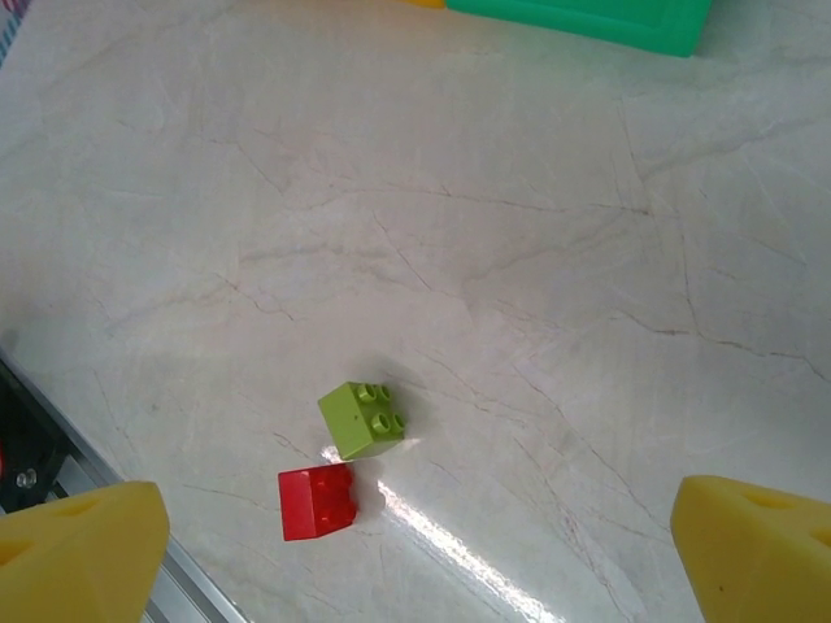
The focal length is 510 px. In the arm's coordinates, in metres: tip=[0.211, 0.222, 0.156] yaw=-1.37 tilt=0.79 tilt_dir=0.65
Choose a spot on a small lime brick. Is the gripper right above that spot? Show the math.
Small lime brick: at (361, 418)
Going straight down, the gripper lands at: (551, 462)
Gap right in the image ≈ -0.079 m
Gap up in the image ≈ 0.020 m
Image right, in the arm's axes = (cos(yaw), sin(yaw)) = (cos(-1.37), sin(-1.37)) = (0.199, -0.980)
Image up, in the arm's axes = (-sin(yaw), cos(yaw)) = (0.980, 0.199)
Move = gap right · image right + gap up · image up = -0.079 · (0.199, -0.980) + 0.020 · (0.980, 0.199) = (0.004, 0.081) m
Goal = tip + move = (0.211, 0.222) + (0.004, 0.081) = (0.215, 0.303) m
Length of the move = √(0.004² + 0.081²) = 0.081 m
Lined up (within 0.02 m)? 0.081 ≥ 0.02, so no
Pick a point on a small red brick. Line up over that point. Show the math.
Small red brick: at (314, 501)
Going straight down, the gripper lands at: (551, 462)
Gap right in the image ≈ -0.105 m
Gap up in the image ≈ -0.017 m
Image right, in the arm's axes = (cos(yaw), sin(yaw)) = (cos(-1.37), sin(-1.37)) = (0.199, -0.980)
Image up, in the arm's axes = (-sin(yaw), cos(yaw)) = (0.980, 0.199)
Move = gap right · image right + gap up · image up = -0.105 · (0.199, -0.980) + (-0.017) · (0.980, 0.199) = (-0.038, 0.100) m
Goal = tip + move = (0.211, 0.222) + (-0.038, 0.100) = (0.173, 0.322) m
Length of the move = √((-0.038)² + 0.100²) = 0.107 m
Already lined up (within 0.02 m)? 0.107 ≥ 0.02, so no
